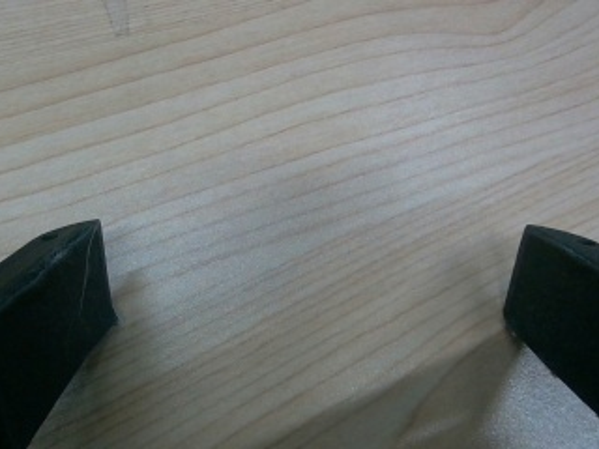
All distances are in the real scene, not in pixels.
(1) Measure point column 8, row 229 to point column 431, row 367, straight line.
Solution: 0.114 m
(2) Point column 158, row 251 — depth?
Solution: 0.104 m
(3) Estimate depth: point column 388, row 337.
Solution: 0.100 m
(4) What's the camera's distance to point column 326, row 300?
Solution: 0.102 m
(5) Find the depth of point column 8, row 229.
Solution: 0.103 m
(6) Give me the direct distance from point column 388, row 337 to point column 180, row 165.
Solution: 0.072 m
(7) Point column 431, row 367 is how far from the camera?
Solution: 0.098 m
